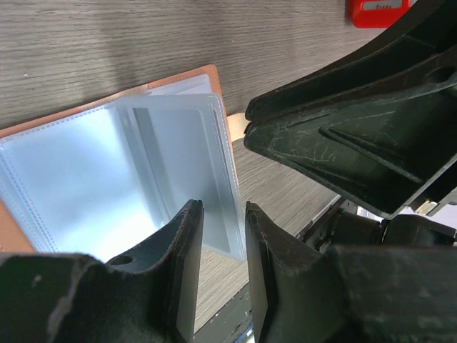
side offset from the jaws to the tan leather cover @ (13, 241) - 9cm left
